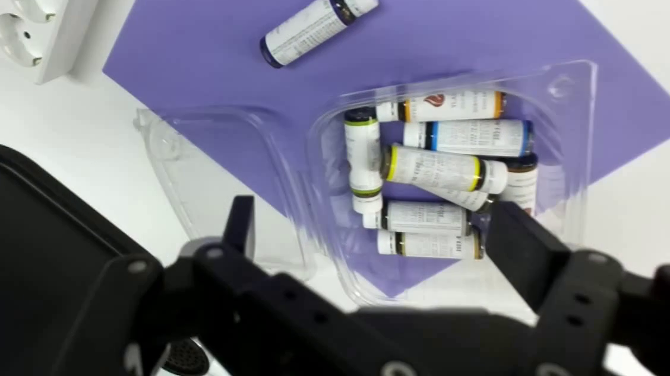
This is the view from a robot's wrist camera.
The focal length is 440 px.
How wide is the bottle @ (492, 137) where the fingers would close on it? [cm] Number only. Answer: 2.2
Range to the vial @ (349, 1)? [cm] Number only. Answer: 25.8
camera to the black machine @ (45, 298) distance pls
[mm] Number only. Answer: 407
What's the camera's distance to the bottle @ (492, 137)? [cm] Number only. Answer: 27.7
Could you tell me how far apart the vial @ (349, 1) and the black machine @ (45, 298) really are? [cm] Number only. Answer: 37.5
